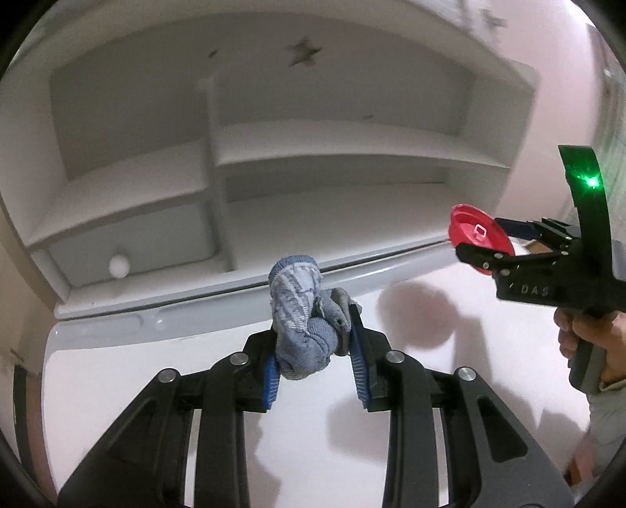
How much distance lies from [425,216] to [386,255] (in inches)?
5.29

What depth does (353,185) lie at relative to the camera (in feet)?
1.333

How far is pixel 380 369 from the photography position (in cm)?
7.3

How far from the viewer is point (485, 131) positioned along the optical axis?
33.3 cm

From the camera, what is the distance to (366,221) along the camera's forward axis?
0.332 meters

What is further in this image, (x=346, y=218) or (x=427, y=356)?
(x=346, y=218)

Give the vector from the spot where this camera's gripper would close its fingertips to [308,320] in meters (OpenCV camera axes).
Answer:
(-0.002, -0.008, -0.035)

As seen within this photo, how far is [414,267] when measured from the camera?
0.276 metres

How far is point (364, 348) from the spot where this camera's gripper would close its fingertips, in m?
0.051

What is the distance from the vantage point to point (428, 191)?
0.433m

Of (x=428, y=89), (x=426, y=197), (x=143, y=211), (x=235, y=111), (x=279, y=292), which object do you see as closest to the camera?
(x=279, y=292)

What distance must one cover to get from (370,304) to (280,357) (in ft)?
0.516

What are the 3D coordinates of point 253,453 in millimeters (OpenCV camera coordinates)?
(-44, 144, 125)

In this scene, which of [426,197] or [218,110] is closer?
[218,110]

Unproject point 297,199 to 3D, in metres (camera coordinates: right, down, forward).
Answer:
(-0.025, -0.082, 0.356)

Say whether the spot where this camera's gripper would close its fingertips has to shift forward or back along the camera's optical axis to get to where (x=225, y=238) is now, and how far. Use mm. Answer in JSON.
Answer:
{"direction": "forward", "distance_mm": 94}

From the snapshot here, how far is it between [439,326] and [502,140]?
0.371 m

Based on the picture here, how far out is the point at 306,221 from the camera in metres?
0.317

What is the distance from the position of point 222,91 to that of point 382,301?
1.004ft

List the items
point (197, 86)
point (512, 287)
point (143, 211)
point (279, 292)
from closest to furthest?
1. point (279, 292)
2. point (512, 287)
3. point (143, 211)
4. point (197, 86)

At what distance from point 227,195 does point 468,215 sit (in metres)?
0.312

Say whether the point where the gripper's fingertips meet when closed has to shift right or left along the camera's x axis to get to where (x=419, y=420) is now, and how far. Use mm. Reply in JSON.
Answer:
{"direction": "right", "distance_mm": 27}

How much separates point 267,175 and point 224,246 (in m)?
0.149

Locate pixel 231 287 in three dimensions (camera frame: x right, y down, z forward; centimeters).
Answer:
(-8.2, 3.3, 22.7)

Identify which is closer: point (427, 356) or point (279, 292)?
point (279, 292)

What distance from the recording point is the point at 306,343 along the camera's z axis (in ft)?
0.292

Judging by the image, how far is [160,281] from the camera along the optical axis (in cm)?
21.8
